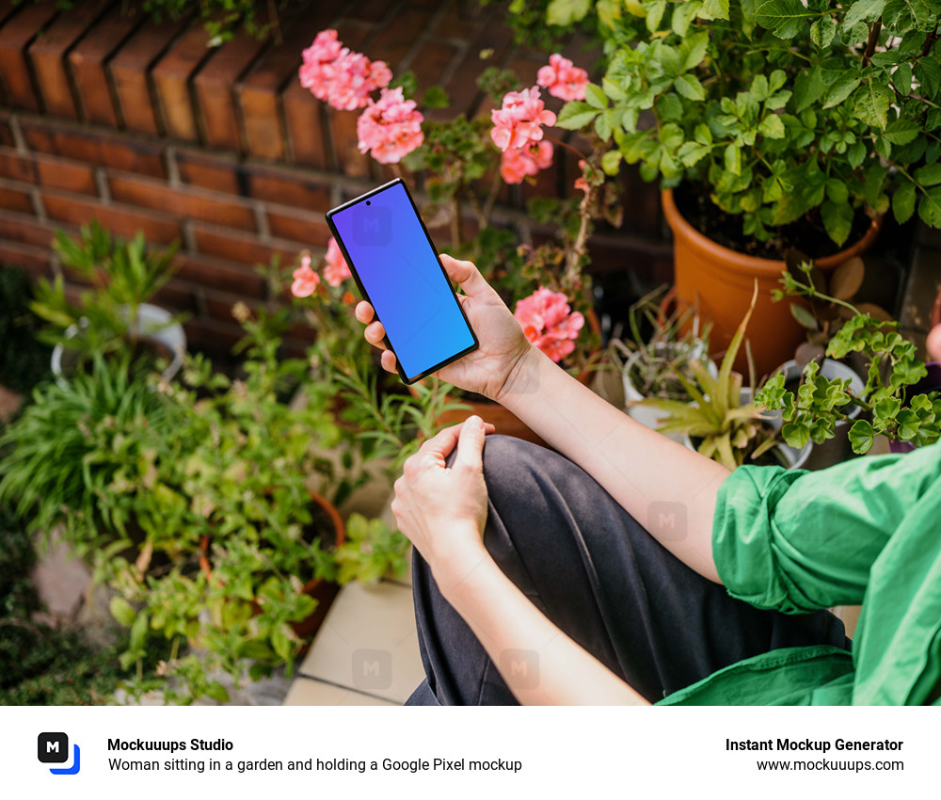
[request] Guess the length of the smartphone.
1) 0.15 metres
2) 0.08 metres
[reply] 1
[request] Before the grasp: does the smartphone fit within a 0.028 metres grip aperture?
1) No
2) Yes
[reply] 1
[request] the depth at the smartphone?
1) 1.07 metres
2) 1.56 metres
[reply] 1
